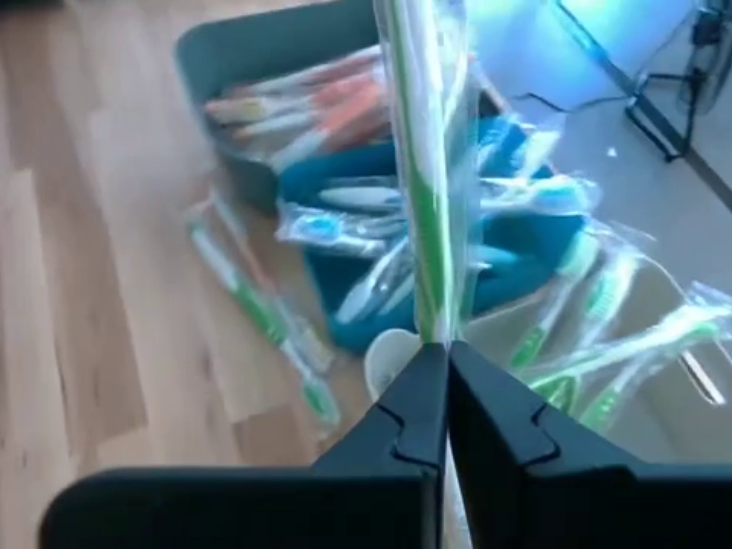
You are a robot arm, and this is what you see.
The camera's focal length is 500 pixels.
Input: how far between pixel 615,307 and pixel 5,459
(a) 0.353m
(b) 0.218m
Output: a
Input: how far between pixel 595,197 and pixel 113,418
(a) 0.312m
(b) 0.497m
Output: a
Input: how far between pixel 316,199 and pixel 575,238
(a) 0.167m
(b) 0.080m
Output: a
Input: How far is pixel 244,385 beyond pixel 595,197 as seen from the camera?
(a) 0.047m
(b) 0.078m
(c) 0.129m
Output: a
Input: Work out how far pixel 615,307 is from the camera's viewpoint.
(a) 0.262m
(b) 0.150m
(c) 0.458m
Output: a
